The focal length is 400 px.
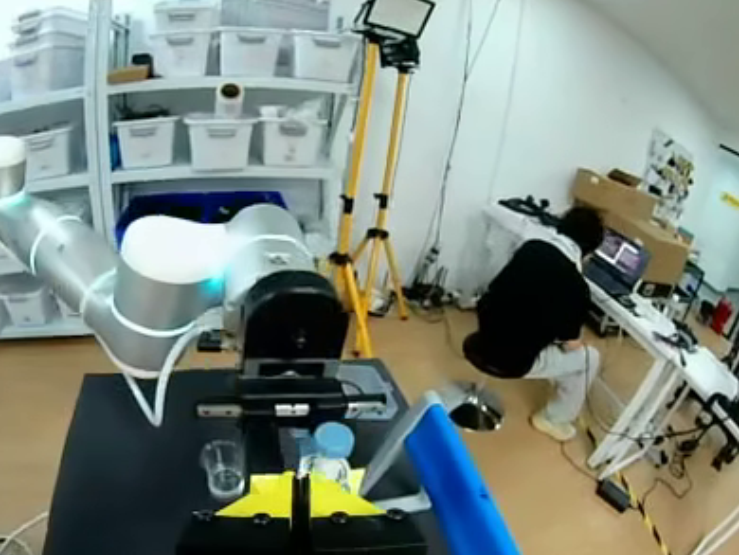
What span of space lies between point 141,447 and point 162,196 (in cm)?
185.4

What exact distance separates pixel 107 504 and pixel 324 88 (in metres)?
1.72

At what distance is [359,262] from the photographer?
2559mm

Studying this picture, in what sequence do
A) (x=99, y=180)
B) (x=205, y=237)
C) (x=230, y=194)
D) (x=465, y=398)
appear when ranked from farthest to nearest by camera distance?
(x=230, y=194)
(x=465, y=398)
(x=99, y=180)
(x=205, y=237)

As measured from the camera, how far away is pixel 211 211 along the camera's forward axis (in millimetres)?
2060

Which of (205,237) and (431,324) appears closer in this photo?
(205,237)

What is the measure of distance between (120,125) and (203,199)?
30.80 inches

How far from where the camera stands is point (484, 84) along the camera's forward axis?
2437 mm

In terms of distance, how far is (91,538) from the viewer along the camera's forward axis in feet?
1.28

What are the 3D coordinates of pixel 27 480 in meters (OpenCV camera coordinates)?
(-1.353, 0.783, 1.002)

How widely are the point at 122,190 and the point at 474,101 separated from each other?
2264 mm

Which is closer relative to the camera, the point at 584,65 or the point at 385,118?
the point at 385,118

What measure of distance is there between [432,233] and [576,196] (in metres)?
1.33

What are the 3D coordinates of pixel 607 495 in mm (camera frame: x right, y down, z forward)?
(1209, 973, 1473)

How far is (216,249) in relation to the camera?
383mm

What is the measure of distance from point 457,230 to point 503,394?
1267 mm

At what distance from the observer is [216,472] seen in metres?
0.50

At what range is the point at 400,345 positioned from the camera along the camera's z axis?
238.9 centimetres

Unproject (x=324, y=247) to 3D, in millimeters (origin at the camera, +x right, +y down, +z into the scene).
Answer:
(-230, -160, 2080)

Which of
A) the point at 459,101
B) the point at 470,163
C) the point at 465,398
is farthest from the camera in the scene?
the point at 470,163

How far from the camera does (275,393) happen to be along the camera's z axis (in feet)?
0.83

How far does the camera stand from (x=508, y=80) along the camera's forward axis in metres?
2.47

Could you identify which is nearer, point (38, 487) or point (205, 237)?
point (205, 237)
